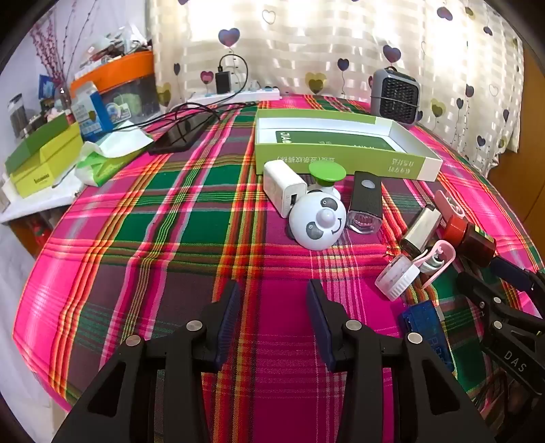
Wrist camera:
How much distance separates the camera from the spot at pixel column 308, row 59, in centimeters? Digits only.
46.3
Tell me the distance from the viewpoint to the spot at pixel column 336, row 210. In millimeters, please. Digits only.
145
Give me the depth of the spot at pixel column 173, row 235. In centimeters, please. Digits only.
15.9
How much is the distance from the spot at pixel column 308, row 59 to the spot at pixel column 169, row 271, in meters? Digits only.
0.657
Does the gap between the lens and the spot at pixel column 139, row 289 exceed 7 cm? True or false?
True.
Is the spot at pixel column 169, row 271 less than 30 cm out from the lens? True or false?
True.
